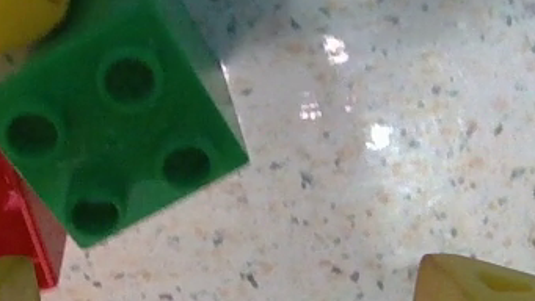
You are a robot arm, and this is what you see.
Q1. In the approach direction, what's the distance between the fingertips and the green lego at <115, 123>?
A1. 1.0 centimetres.

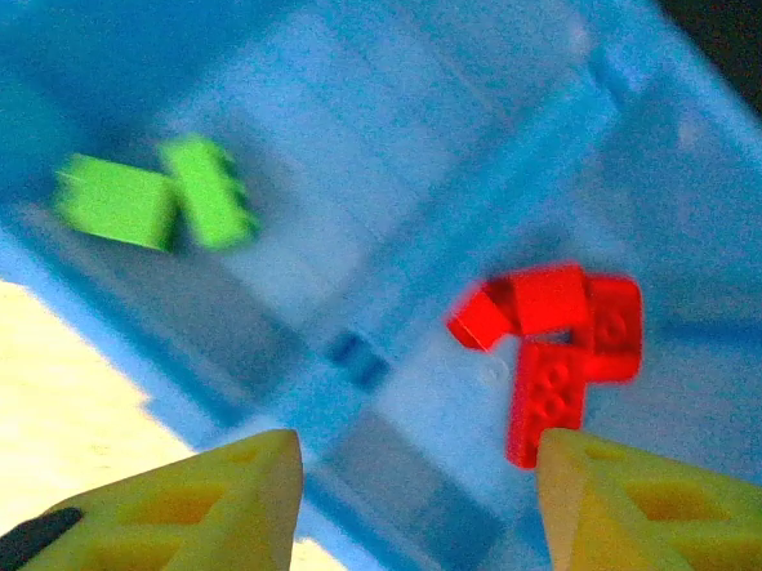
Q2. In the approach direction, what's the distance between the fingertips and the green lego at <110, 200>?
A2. 13.4 centimetres.

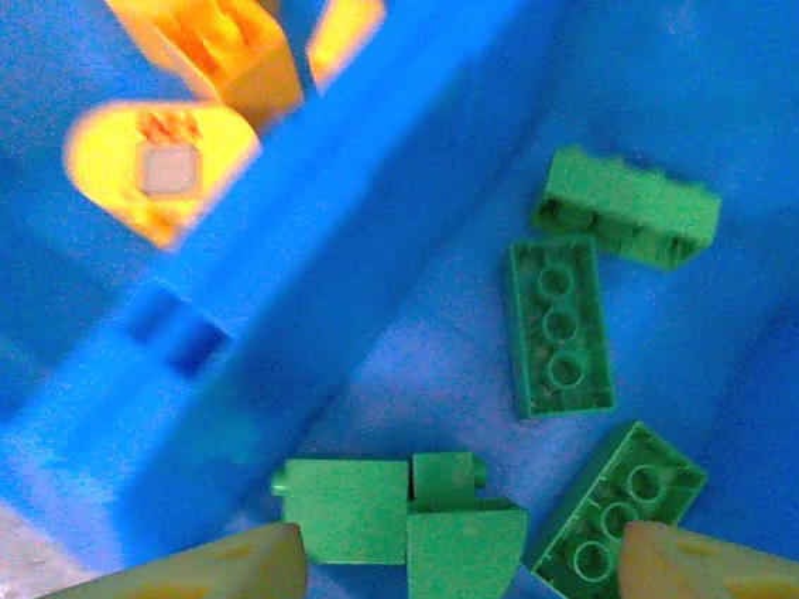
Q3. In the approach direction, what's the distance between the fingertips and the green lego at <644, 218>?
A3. 13.0 centimetres.

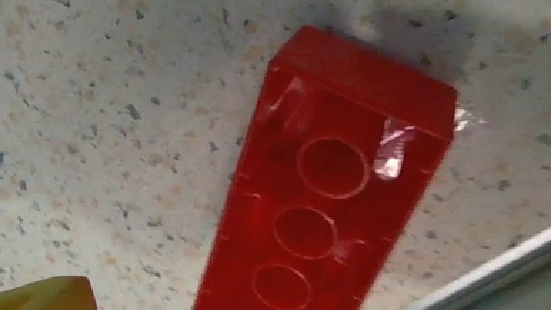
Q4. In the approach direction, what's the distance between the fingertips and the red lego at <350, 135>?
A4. 1.1 centimetres.

